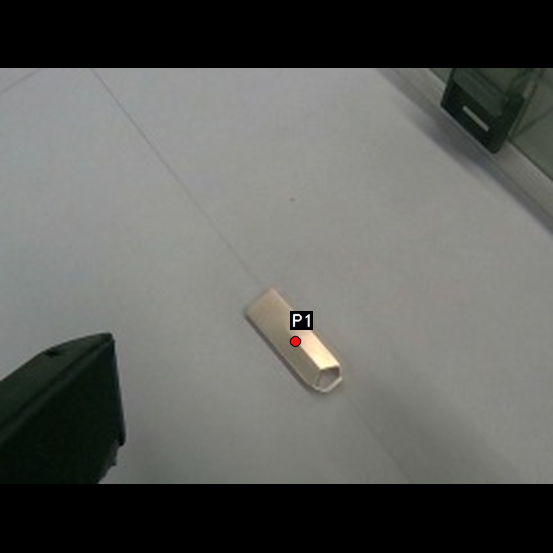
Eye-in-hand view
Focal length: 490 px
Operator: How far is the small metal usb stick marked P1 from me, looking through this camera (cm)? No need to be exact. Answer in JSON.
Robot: {"estimate_cm": 16}
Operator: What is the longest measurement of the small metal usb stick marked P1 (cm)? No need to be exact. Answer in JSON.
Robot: {"estimate_cm": 4}
